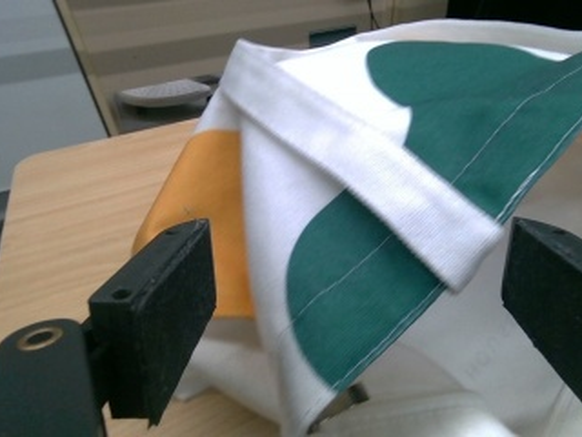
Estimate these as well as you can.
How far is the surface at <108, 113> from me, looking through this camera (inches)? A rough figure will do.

55 inches

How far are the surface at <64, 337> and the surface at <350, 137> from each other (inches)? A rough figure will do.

4 inches

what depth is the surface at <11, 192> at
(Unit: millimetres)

435 millimetres

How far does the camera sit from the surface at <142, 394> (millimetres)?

68 millimetres

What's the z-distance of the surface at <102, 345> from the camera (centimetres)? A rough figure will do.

7 centimetres

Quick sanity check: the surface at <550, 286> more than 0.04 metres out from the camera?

yes

